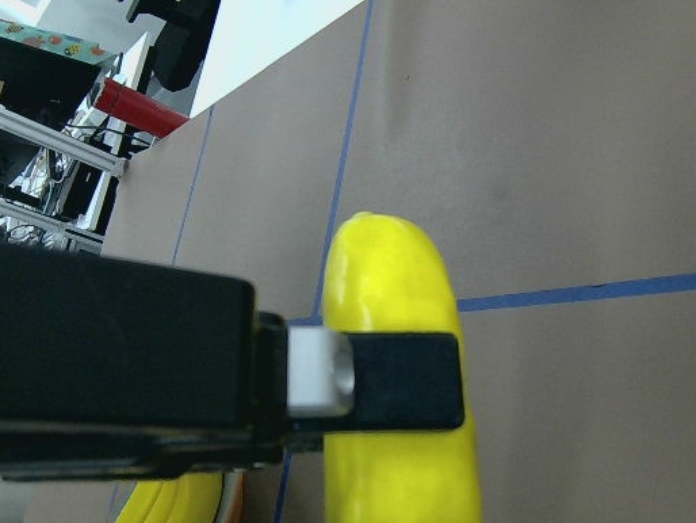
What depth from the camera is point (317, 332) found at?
110 mm

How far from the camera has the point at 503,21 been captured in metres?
0.547

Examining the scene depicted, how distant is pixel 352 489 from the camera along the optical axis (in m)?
0.125

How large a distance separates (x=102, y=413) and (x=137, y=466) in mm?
40

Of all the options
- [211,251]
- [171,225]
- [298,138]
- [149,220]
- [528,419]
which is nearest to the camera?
[528,419]

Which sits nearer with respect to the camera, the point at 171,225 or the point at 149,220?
the point at 171,225

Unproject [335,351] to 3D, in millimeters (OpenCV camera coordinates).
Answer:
(-2, 16, 110)

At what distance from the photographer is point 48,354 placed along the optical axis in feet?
0.283

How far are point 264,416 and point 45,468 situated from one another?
0.045 m

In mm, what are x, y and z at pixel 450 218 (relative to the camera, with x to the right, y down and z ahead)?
(85, -36, 522)

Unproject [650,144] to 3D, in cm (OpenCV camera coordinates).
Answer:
(19.4, -7.5, 39.9)

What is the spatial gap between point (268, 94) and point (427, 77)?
343 millimetres

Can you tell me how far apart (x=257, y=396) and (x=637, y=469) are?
0.310 m

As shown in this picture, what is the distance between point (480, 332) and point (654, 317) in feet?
0.424

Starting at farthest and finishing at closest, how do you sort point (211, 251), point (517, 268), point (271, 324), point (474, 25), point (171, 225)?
point (171, 225), point (211, 251), point (474, 25), point (517, 268), point (271, 324)

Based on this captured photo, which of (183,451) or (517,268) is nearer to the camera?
(183,451)

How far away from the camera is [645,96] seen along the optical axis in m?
0.413

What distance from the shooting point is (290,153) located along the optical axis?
2.566ft

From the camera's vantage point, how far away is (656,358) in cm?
35.3

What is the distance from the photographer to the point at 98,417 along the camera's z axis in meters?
0.087

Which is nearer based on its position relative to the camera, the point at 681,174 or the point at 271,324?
the point at 271,324

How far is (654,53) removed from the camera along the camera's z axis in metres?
0.418

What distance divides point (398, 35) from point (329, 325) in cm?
58.5
